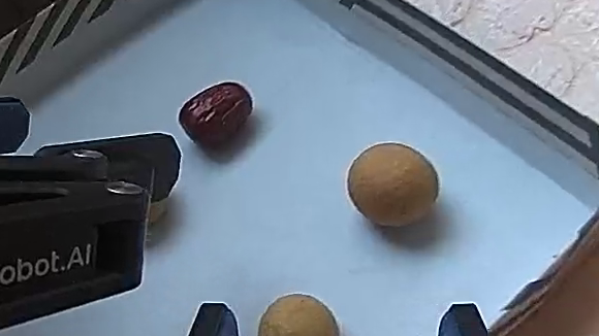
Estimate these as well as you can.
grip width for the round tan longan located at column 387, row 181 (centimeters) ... 2.7
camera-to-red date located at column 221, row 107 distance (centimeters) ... 23.0
